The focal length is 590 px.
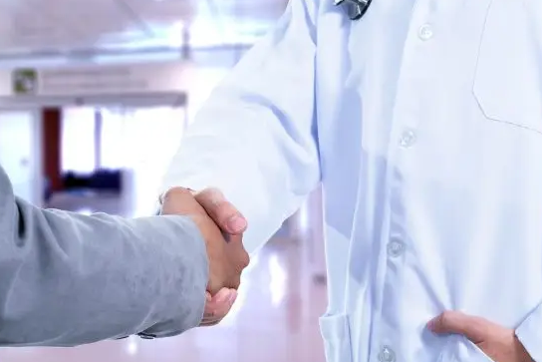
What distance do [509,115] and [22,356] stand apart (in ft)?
9.73

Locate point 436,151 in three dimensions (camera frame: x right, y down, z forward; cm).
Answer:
(23, -4, 81)

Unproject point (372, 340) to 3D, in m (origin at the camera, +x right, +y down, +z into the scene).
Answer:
(0.14, 0.23, 0.87)

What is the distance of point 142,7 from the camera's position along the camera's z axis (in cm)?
552

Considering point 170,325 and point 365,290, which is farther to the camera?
point 365,290

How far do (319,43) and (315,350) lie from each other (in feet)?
8.51

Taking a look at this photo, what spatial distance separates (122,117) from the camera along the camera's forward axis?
41.3 ft

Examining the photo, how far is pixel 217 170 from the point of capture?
937 mm

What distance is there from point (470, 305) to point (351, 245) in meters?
0.19

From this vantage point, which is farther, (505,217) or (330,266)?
(330,266)

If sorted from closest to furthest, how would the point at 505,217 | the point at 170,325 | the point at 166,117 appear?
the point at 170,325, the point at 505,217, the point at 166,117

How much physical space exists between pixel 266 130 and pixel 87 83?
6568 mm

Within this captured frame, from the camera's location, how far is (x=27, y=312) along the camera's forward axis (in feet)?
1.54

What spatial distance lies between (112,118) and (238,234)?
498 inches

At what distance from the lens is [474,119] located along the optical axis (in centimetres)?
79

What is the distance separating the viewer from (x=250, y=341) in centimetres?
339

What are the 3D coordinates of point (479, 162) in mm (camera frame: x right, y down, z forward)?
(274, -25, 789)

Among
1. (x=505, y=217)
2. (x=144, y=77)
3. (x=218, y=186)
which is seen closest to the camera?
(x=505, y=217)

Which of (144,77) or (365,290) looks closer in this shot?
(365,290)

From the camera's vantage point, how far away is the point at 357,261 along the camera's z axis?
900 mm

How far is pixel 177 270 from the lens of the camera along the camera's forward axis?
0.59 meters

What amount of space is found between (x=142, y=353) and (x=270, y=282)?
6.95 feet

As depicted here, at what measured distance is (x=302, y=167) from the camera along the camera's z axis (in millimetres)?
1000
